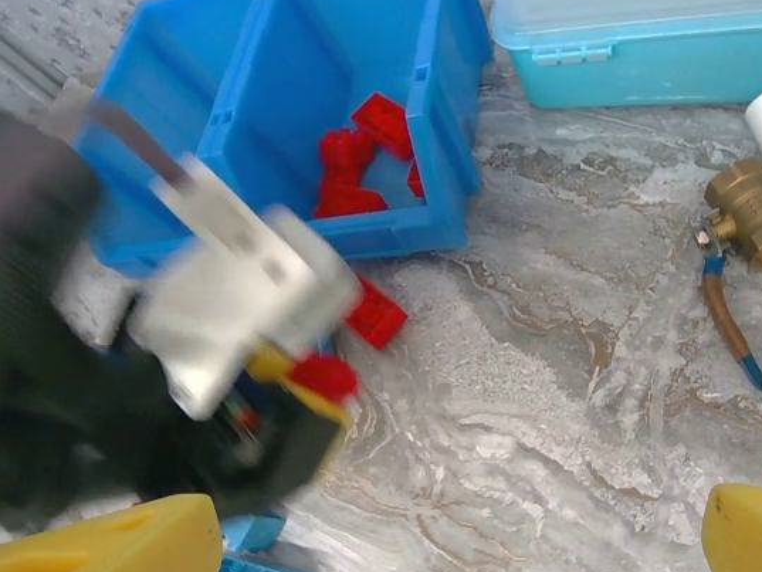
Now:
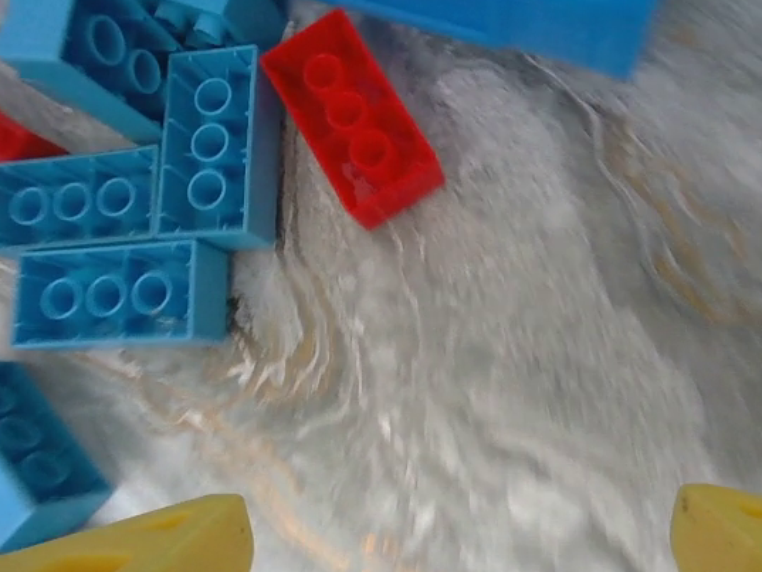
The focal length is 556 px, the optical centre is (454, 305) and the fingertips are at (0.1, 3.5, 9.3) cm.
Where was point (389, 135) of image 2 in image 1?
[376, 304]
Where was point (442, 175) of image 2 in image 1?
[406, 315]
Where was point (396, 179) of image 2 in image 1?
[384, 323]
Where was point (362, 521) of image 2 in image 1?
[410, 487]
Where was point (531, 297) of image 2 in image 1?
[460, 351]
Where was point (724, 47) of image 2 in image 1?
[513, 217]
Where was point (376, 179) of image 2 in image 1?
[375, 324]
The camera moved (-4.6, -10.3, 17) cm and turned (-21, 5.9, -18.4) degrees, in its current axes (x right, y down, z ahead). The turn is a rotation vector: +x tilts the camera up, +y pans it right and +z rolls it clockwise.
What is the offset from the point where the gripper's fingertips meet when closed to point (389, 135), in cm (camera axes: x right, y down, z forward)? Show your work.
In image 1: (376, 304)
Lens distortion: small
With the camera's turn undone = (376, 304) rotated by (21, -5.9, 18.4) degrees = (348, 54)
Shift in y = 54 - 135 = -81 px
Pixels from centre = 54 - 305 = -251 px
Depth = (focal length × move down - pixels from centre × move ahead) / shift = (556 × (-10.3) - (-251) × 17) / (-81) = (-5726.8 - (-4267)) / (-81) = -1459.8 / (-81) = 18.0 cm
Right of the camera = (x - centre x) × depth / focal length = (389 - 454) × 18.0 / 556 = -2.1 cm
Down from the camera = (y - centre y) × depth / focal length = (135 - 305) × 18.0 / 556 = -5.5 cm
Offset = (right, down, depth) - fingertips = (-2.1, -5.5, 18.0) - (0.1, 3.5, 9.3) = (-2.2, -9.0, 8.7) cm
Between the fingers? no
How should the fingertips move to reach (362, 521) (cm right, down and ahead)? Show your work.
In image 1: (410, 487)
Lens distortion: small
With the camera's turn undone = (410, 487) rotated by (21, -5.9, 18.4) degrees = (333, 250)
Shift in y = 250 - 521 = -271 px
Pixels from centre = 250 - 305 = -55 px
Depth = (focal length × move down - pixels from centre × move ahead) / shift = (556 × (-10.3) - (-55) × 17) / (-271) = (-5726.8 - (-935)) / (-271) = -4791.8 / (-271) = 17.7 cm
Right of the camera = (x - centre x) × depth / focal length = (362 - 454) × 17.7 / 556 = -2.9 cm
Down from the camera = (y - centre y) × depth / focal length = (521 - 305) × 17.7 / 556 = 6.9 cm
Offset = (right, down, depth) - fingertips = (-2.9, 6.9, 17.7) - (0.1, 3.5, 9.3) = (-3.0, 3.4, 8.4) cm
Between the fingers? no
